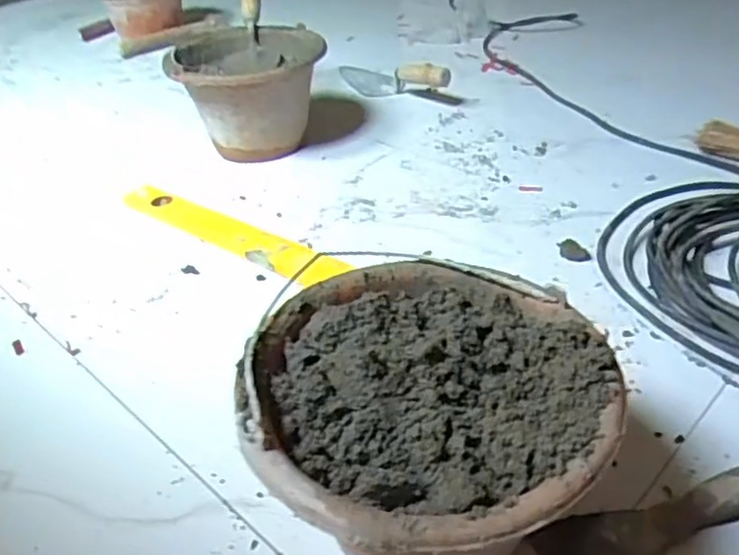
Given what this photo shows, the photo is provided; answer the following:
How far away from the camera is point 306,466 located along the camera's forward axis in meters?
0.42

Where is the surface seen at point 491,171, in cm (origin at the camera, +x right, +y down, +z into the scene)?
(18.9, -16.5, 104.9)

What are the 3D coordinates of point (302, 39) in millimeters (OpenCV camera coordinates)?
(-120, -426, 1203)

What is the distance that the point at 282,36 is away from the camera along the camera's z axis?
1210mm

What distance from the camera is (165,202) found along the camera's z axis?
1028mm

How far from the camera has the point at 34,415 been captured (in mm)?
693

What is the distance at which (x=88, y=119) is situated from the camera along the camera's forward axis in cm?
141.3

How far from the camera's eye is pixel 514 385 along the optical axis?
0.45 meters

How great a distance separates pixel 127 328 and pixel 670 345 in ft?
1.99

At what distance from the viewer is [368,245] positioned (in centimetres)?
91.9

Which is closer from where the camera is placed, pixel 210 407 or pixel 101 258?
pixel 210 407

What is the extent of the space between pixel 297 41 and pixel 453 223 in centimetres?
50.3

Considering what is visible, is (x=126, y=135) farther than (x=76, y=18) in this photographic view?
No

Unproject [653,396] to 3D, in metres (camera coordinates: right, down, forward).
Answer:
(0.271, 0.114, 0.644)

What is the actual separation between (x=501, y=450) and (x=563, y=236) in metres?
0.54

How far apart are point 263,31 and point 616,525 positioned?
39.83 inches

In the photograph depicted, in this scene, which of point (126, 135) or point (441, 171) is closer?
point (441, 171)

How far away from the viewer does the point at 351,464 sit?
0.43 m

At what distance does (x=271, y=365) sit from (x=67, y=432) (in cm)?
31.7

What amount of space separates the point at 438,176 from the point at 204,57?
0.49 m

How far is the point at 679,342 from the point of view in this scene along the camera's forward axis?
0.69 m

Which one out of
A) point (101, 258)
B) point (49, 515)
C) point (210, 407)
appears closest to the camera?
point (49, 515)

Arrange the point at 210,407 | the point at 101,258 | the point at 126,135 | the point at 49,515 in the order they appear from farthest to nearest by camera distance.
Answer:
the point at 126,135, the point at 101,258, the point at 210,407, the point at 49,515
